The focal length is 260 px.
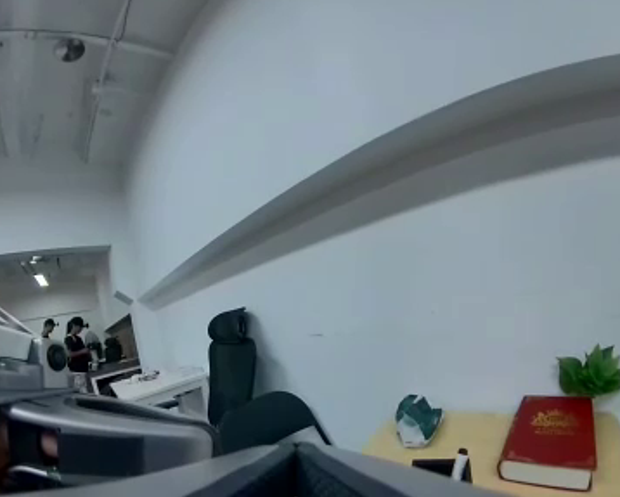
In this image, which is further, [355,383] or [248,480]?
[355,383]

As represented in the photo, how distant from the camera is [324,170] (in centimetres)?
78.1

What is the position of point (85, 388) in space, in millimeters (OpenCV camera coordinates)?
(-2998, 1673, 2431)

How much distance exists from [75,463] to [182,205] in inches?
62.59

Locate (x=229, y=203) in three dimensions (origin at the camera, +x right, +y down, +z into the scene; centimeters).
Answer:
(-33.8, -19.9, 110.8)

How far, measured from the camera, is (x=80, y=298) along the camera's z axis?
13.522 feet

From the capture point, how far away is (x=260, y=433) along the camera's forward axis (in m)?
0.768

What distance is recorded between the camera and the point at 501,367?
549 millimetres

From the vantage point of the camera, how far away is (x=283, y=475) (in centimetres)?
7.1

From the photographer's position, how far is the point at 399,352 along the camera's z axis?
2.451 feet

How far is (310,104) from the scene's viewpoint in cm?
81.2

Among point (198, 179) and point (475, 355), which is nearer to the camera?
point (475, 355)

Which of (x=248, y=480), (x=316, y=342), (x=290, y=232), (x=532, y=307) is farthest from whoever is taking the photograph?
(x=290, y=232)

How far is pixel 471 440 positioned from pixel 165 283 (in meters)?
2.078

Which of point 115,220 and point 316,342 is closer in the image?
point 316,342

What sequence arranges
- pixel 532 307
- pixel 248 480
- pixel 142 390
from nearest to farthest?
1. pixel 248 480
2. pixel 532 307
3. pixel 142 390

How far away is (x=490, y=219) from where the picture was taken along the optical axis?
606 millimetres

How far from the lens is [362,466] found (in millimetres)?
67

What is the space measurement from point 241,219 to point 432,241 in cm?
69.6

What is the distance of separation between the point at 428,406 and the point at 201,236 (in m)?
1.223

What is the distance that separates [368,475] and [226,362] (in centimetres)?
129.7

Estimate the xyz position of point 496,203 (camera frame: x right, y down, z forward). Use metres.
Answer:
(0.461, -0.132, 0.600)

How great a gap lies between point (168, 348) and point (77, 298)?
144.80 inches
